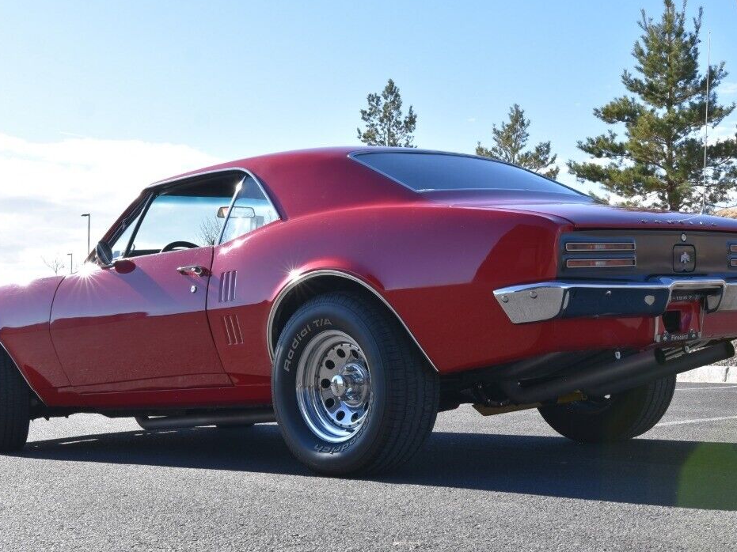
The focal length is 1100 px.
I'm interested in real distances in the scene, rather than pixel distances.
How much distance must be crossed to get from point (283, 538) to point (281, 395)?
134 cm

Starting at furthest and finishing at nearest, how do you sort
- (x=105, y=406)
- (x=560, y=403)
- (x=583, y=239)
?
(x=105, y=406), (x=560, y=403), (x=583, y=239)

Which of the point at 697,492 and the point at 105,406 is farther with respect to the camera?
the point at 105,406

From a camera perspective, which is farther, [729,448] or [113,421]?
[113,421]

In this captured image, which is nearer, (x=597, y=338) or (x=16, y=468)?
(x=597, y=338)

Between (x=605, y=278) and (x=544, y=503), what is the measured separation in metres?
0.88

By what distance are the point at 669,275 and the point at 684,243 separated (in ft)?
0.59

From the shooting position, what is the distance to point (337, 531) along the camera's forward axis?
3.61 m

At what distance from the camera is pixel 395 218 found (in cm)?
454

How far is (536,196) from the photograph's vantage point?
5094 millimetres

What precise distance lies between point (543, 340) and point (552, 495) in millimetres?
606

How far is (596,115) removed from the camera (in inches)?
1838

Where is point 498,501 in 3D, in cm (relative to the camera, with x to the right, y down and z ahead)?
(48, 84, 408)

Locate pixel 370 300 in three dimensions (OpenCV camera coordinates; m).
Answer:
(0.01, 0.10, 4.61)

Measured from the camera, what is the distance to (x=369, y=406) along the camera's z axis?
14.9 feet

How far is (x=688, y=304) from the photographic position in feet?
14.6

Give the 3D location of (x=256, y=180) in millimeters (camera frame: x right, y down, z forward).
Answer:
(-546, -467, 5378)

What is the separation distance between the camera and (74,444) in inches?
276

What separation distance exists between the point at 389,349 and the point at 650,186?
135 ft

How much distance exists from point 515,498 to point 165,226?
2.70 meters

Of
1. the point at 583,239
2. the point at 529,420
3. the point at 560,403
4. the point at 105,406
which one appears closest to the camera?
the point at 583,239

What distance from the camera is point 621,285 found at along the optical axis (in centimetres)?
416

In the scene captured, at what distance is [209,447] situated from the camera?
646 cm
